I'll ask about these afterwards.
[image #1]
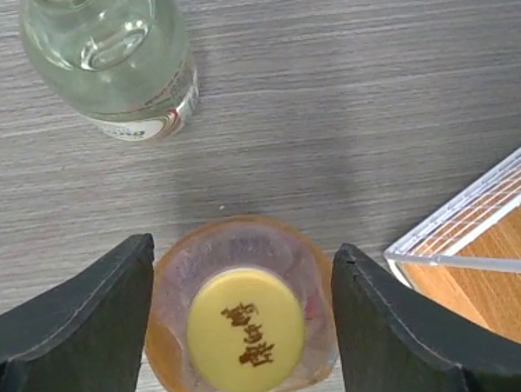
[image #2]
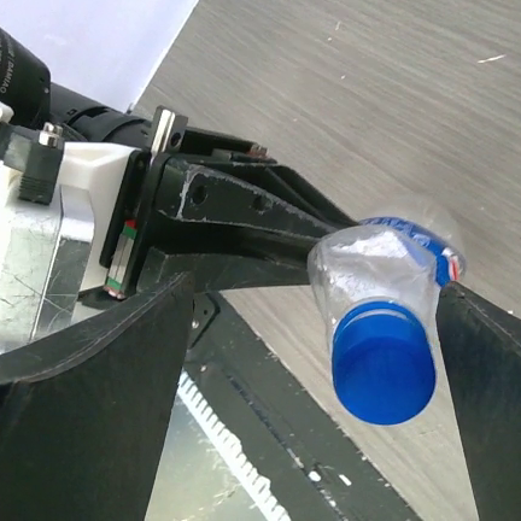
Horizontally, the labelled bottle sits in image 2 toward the right.
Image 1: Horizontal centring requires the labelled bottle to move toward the right.
